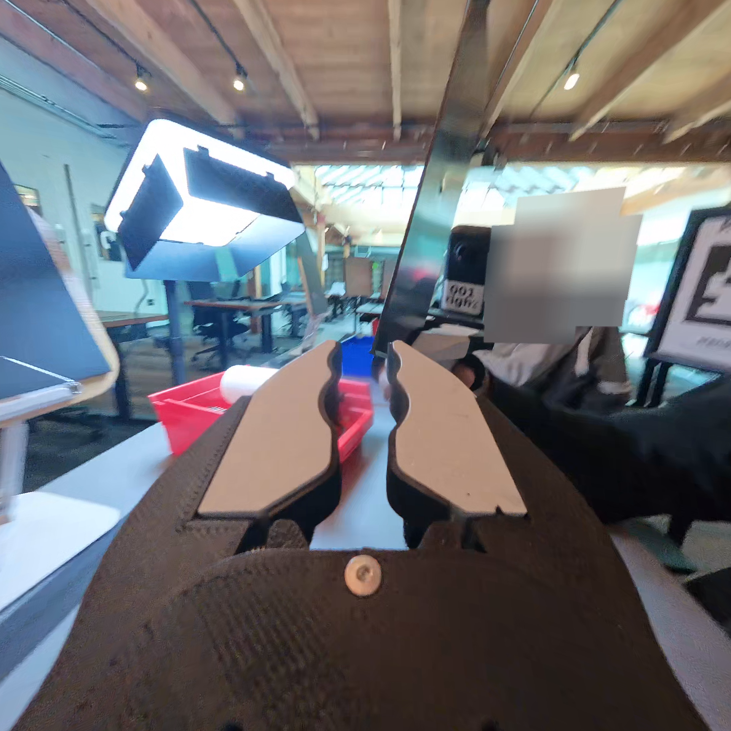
The range from the camera to the white cylinder near (x=241, y=382) is 0.55 meters.
The distance from the strip near (x=431, y=178) to the red bin near (x=185, y=411) is 0.45 meters.
The strip near (x=431, y=178) appears at a camera distance of 0.15 meters.
From where the picture was taken, the red bin near (x=185, y=411) is about 0.45 meters away.
The real-world distance between the surface at (x=147, y=431) and the white cylinder near (x=241, y=382) is approximately 0.21 meters.
distance from the surface at (x=438, y=202) to the surface at (x=342, y=124) is roughly 5.79 meters
The estimated depth of the surface at (x=147, y=431) from the camera is 0.57 meters.
